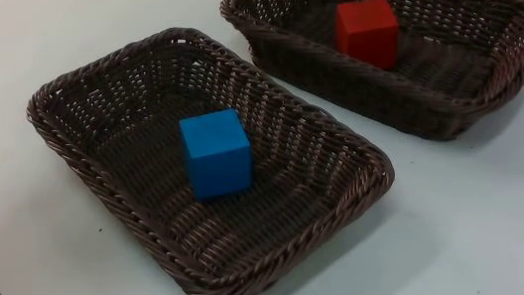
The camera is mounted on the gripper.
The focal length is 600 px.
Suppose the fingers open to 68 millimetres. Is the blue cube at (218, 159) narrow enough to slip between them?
Yep

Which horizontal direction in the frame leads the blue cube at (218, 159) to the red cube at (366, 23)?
Right

